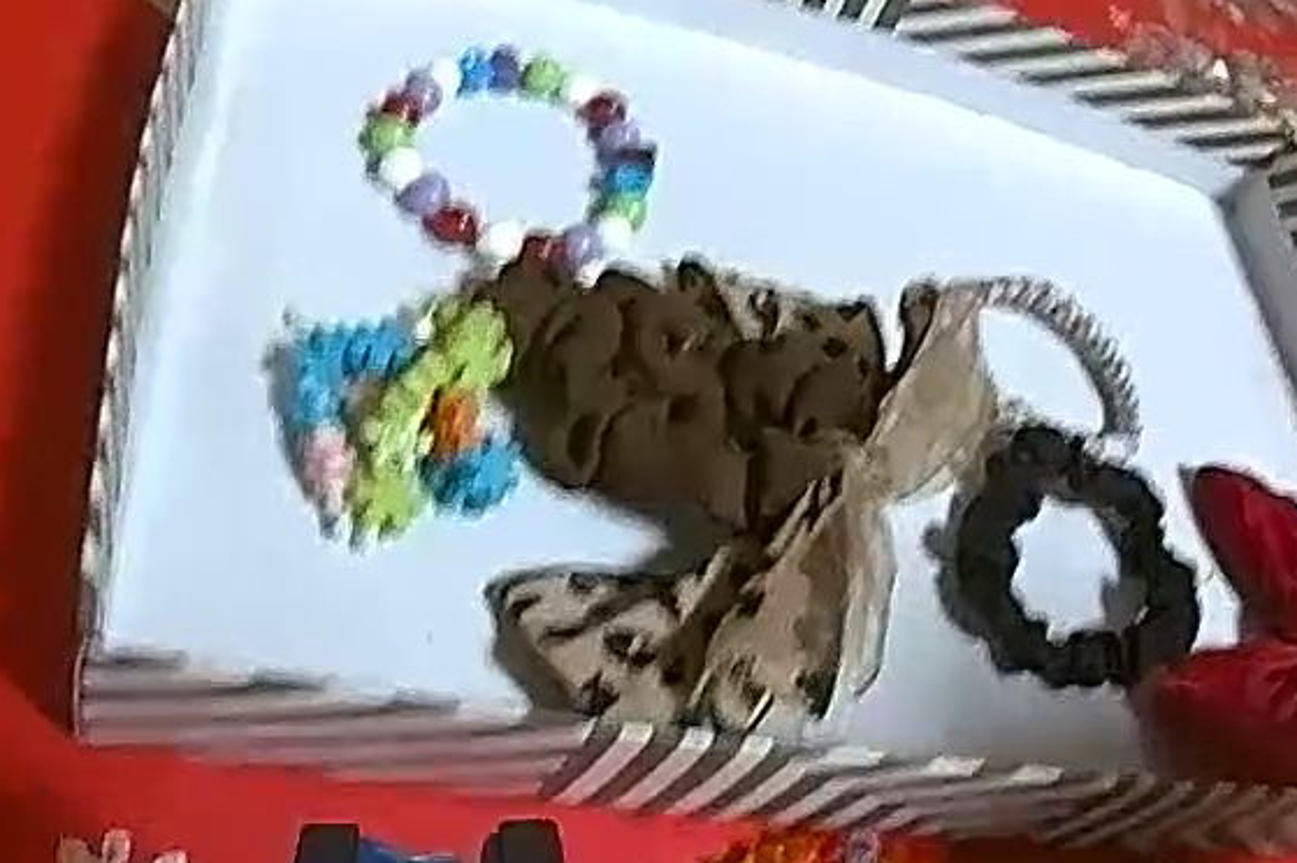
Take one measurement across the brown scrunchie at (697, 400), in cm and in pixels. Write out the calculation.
Actual span ≈ 6.8 cm
Opposite edges: (517, 350), (860, 441)
Span in pixels = √((860 − 517)² + (441 − 350)²) = 355 px
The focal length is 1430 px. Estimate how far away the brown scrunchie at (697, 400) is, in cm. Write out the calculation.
Depth = focal length × actual span / span in pixels = 1430 × 6.8 / 355 = 27.4 cm
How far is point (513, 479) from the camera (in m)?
0.263
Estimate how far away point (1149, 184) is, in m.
0.393
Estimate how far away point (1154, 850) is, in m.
0.269
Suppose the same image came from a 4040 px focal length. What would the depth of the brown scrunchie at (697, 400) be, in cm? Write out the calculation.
Depth = focal length × actual span / span in pixels = 4040 × 6.8 / 355 = 77.4 cm
